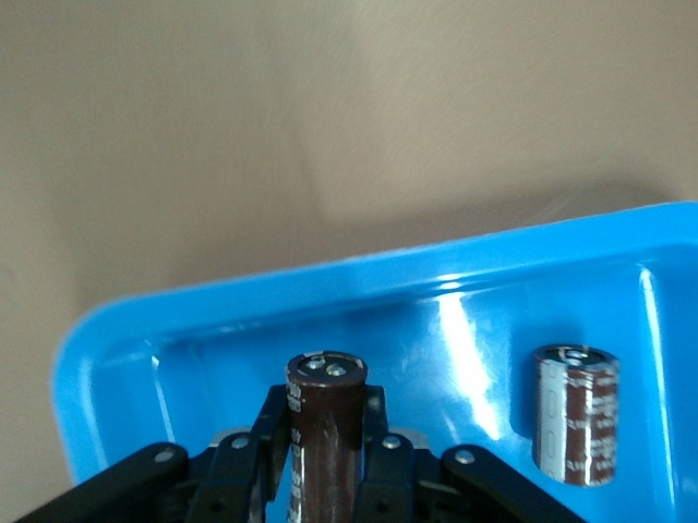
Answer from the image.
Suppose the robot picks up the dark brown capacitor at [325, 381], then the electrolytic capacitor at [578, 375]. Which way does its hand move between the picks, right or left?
Right.
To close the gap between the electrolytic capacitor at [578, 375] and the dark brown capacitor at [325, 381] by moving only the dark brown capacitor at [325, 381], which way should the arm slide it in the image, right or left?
Right.
